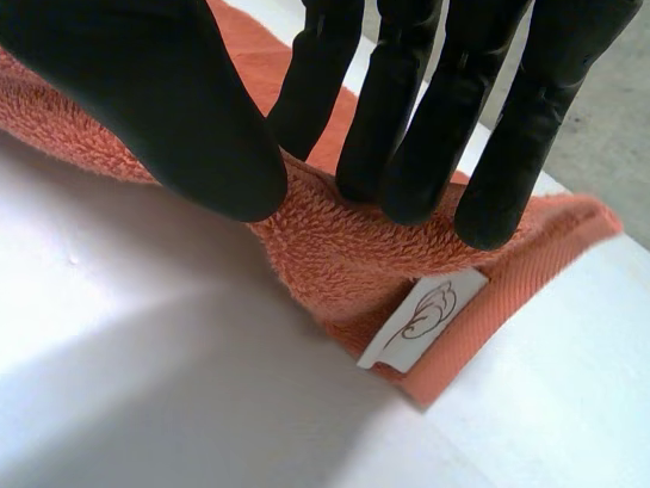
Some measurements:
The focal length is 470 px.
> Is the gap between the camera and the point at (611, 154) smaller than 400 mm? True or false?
false
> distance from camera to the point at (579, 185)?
approx. 624 mm
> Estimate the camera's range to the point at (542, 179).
approx. 612 mm
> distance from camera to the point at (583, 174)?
approx. 618 mm
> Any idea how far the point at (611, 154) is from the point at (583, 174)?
approx. 41 mm
